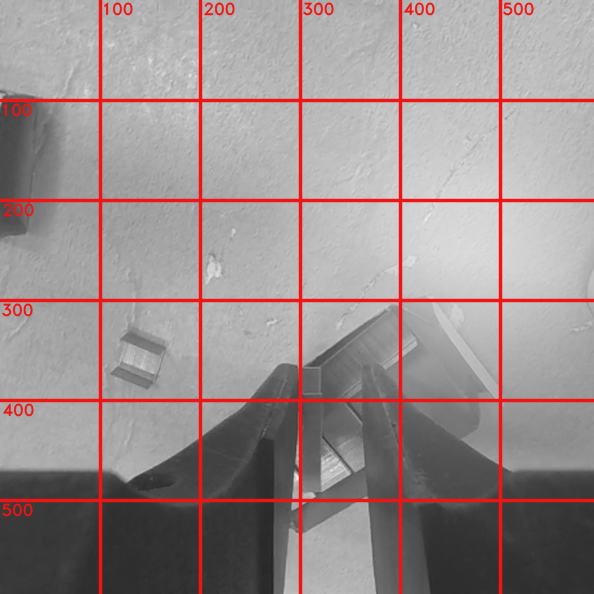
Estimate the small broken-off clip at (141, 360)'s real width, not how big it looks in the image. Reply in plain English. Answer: About 0.013 metres across.
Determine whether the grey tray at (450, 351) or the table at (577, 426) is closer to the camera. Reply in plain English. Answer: The nearer one is the grey tray.
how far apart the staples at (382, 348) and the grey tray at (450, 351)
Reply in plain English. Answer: Looks like 0.018 metres.
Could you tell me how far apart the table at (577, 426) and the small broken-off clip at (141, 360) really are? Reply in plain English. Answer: Approximately 0.134 metres.
